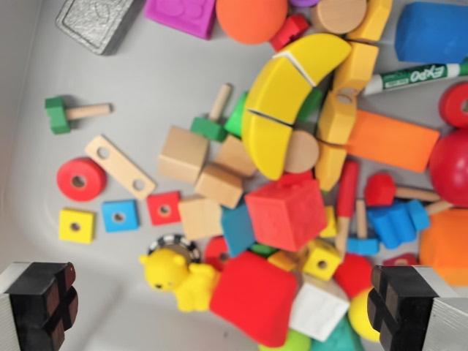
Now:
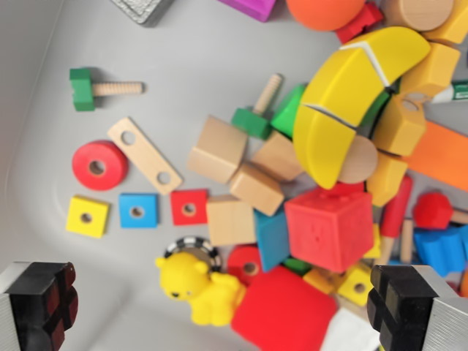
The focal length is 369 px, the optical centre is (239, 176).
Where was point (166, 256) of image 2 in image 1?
[149, 253]
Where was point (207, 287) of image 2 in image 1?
[187, 277]
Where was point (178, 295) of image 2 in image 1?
[161, 286]
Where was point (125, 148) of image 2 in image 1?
[101, 161]
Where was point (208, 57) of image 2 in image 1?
[164, 75]
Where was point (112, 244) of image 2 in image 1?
[101, 248]
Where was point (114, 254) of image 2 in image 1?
[104, 256]
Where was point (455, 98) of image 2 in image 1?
[385, 87]
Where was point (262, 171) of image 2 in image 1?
[224, 170]
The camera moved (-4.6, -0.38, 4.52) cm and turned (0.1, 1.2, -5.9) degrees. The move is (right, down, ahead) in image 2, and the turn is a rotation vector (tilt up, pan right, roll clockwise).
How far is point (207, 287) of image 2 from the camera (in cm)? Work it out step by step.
In image 1: (187, 277)
Lens distortion: small
Without the rotation = (187, 277) rotated by (-0.1, -1.2, 5.9) degrees = (169, 272)
Parallax in x = 169 - 207 = -38 px
Pixels from centre = 169 - 239 = -70 px
Depth = (focal length · move right - pixels from centre · move ahead) / parallax = (369 · (-4.6) - (-70) · 4.52) / (-38) = (-1697.4 - (-316.4)) / (-38) = -1381 / (-38) = 36.3 cm
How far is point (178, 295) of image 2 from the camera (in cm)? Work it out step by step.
In image 1: (161, 286)
Lens distortion: small
Without the rotation = (161, 286) rotated by (-0.1, -1.2, 5.9) degrees = (142, 278)
Parallax in x = 142 - 178 = -36 px
Pixels from centre = 142 - 239 = -97 px
Depth = (focal length · move right - pixels from centre · move ahead) / parallax = (369 · (-4.6) - (-97) · 4.52) / (-36) = (-1697.4 - (-438.44)) / (-36) = -1258.96 / (-36) = 35.0 cm
